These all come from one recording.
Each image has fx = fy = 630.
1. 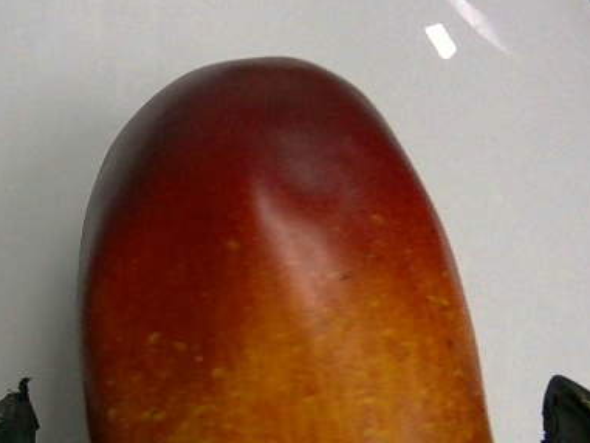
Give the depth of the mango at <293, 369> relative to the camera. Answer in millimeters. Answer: 69 millimetres
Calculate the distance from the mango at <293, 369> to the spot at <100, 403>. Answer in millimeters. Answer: 27 millimetres
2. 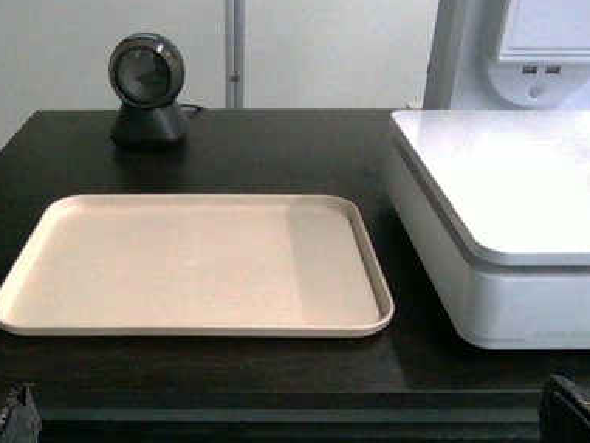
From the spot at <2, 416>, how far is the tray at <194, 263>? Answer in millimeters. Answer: 446 millimetres
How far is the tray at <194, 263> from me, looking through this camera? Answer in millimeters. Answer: 526 millimetres
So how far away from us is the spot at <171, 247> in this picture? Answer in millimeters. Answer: 552 millimetres
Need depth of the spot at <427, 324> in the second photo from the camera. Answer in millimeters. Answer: 464 millimetres
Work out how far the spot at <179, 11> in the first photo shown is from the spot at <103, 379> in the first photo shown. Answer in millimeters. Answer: 124 millimetres
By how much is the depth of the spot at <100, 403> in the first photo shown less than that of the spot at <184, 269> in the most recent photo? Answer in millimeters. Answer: 444 millimetres
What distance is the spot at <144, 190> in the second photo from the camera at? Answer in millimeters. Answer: 660 millimetres
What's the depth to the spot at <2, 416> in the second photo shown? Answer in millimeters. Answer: 83 millimetres
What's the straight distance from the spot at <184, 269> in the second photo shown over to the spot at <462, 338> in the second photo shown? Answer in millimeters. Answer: 226 millimetres
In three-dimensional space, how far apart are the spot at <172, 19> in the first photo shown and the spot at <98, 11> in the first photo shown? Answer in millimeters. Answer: 20 millimetres
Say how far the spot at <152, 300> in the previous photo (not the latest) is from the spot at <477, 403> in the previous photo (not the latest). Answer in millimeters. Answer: 43 millimetres
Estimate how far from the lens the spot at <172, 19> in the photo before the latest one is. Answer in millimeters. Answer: 170 millimetres
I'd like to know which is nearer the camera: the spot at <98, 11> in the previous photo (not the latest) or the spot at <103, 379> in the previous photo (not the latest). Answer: the spot at <103, 379> in the previous photo (not the latest)
